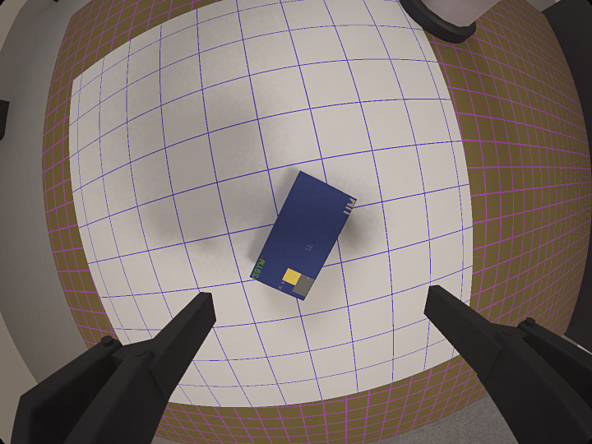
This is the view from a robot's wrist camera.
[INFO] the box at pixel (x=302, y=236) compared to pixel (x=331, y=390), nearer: The box at pixel (x=302, y=236).
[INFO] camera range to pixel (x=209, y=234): 0.17 metres.
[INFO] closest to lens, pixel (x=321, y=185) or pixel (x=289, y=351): Pixel (x=321, y=185).
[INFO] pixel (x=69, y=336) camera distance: 0.96 metres.
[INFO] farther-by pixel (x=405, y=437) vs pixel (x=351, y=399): 0.11 metres.
